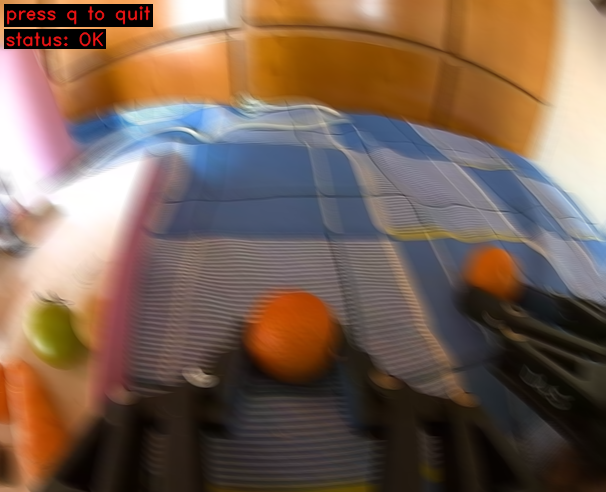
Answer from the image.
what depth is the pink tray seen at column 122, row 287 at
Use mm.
106 millimeters
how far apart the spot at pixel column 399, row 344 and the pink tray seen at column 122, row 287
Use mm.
143 millimeters
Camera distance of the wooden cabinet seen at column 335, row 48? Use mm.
346 millimeters
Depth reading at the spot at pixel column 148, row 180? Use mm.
178 millimeters
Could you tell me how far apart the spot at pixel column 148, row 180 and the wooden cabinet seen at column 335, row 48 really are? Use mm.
371 millimeters
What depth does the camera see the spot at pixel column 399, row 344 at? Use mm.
121 millimeters
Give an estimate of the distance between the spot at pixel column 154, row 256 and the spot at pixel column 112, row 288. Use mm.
62 millimeters
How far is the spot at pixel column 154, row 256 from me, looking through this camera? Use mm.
154 millimeters
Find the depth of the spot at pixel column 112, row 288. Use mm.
94 millimeters
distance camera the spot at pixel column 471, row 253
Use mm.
179 millimeters
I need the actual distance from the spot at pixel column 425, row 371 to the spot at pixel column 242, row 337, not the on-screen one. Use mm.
89 millimeters
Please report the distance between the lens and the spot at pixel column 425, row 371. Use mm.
108 millimeters
